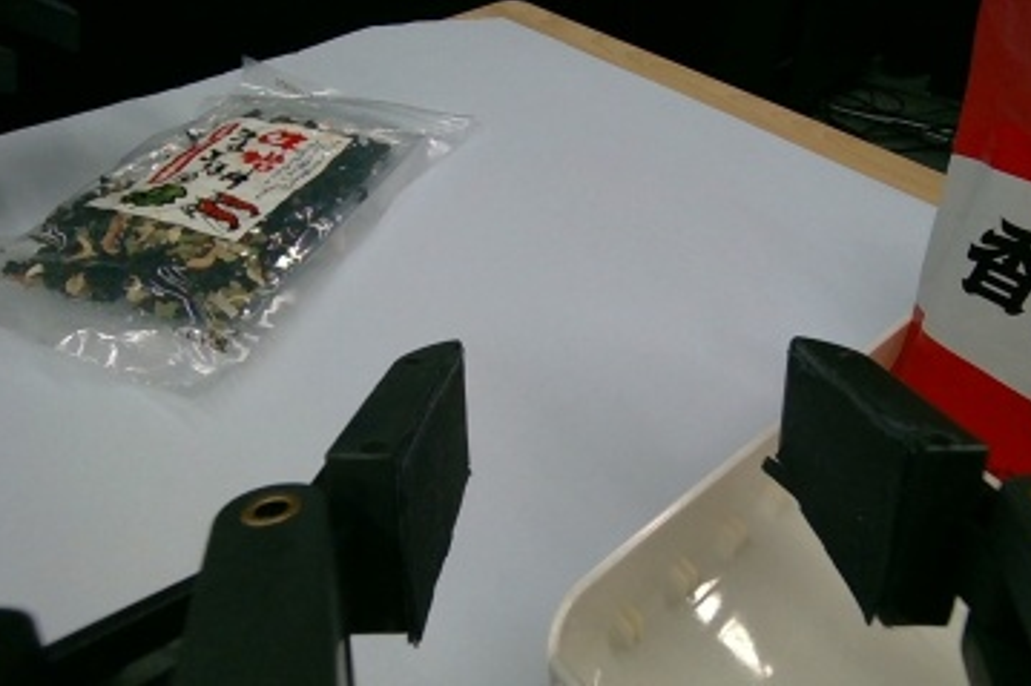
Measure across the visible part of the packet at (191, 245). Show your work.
Actual size: about 26.3 cm
Edge pixels: (46, 340), (404, 107)
Size in pixels = sqrt((404 - 46)^2 + (340 - 107)^2) = 427 px
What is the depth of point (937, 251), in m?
0.219
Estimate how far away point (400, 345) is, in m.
0.308
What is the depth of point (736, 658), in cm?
20.6
